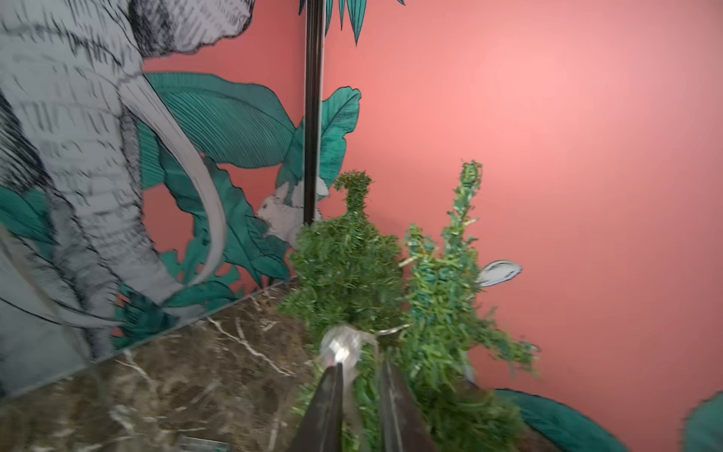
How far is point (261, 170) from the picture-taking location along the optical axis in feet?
2.301

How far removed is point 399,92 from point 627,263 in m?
0.509

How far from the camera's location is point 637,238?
38.1 centimetres

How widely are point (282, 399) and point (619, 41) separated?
2.514 feet

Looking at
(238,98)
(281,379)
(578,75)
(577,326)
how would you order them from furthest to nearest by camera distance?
(238,98), (281,379), (577,326), (578,75)

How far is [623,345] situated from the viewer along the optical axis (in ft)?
1.357

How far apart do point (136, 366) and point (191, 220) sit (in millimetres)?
301

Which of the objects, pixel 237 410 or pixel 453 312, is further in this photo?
pixel 237 410

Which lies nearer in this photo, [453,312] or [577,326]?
[453,312]

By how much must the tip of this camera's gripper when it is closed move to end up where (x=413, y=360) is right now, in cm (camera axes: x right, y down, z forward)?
(3.3, 2.2, 5.9)

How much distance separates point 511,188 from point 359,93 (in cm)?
42.2

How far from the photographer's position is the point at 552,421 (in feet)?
1.658

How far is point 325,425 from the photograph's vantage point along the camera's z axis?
6.7cm

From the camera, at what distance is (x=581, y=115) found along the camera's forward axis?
1.291 ft

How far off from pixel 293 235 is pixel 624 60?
0.819 meters

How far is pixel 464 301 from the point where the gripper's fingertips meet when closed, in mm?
81

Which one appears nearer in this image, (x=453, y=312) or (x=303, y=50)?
(x=453, y=312)

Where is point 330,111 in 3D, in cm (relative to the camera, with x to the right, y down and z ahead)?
(-7.9, -32.4, 72.8)

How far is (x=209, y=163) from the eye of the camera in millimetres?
596

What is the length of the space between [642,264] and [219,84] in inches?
32.85

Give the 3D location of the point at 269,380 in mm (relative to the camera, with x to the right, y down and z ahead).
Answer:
(-182, 285, 521)

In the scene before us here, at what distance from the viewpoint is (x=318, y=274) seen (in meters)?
0.418

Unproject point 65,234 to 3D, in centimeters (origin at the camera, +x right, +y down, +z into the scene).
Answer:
(-53.3, 0.3, 46.0)

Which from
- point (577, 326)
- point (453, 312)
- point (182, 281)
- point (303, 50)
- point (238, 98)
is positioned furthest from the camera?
point (303, 50)

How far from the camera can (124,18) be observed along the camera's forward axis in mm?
425

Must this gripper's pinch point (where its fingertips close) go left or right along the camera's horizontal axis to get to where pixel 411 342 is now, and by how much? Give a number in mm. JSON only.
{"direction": "right", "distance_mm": 33}

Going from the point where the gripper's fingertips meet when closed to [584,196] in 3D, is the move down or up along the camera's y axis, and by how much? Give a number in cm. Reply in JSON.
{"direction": "up", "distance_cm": 10.5}
